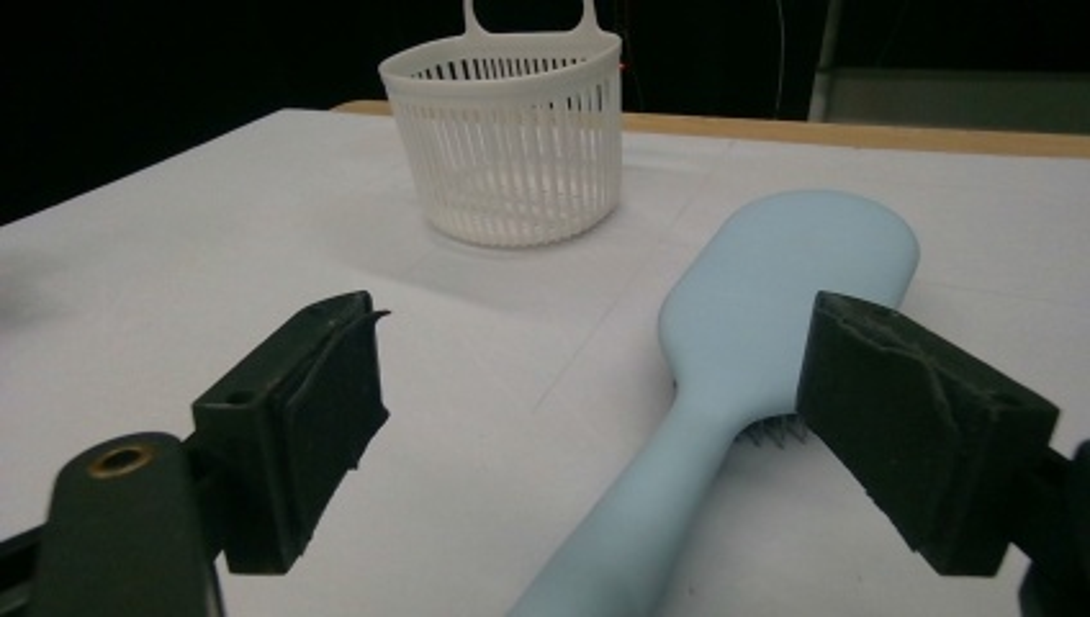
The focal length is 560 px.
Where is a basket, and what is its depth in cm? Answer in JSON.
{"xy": [505, 98], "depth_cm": 25.4}
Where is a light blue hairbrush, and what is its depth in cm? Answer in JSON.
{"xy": [811, 240], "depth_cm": 20.5}
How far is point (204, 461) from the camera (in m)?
0.066
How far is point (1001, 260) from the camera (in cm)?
25.0
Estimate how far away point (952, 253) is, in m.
0.260
